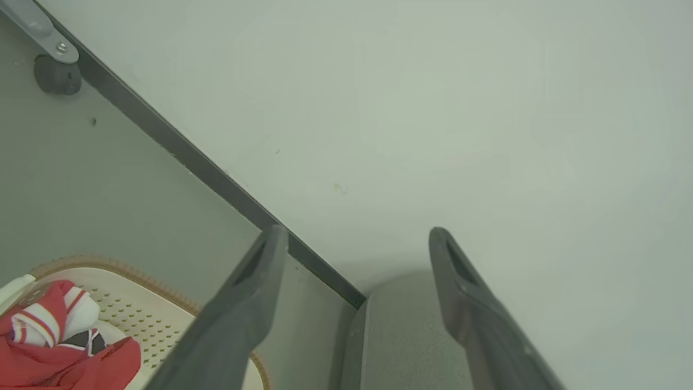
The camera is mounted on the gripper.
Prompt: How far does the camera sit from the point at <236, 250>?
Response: Roughly 27.2 inches from the viewpoint.

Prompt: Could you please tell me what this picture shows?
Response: A two-fingered gripper is held above a floor beside a pale wall, with a light-coloured basket of red and white clothing at the lower left.

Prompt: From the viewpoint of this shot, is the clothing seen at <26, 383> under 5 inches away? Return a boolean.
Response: false

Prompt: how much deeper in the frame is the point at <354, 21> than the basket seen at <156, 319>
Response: 4.6 inches.

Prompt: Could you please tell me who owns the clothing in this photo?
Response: I can't tell from the photo who owns it.

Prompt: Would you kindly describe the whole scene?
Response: The view looks down at a grey-green floor that meets a plain pale wall along a dark baseboard. A perforated basket holding red and white fabric sits at the lower left, and a dark caster-like foot on a grey leg is at the upper left. Two dark gripper fingers reach in from the bottom, with a grey object with a rounded top between them near the wall.

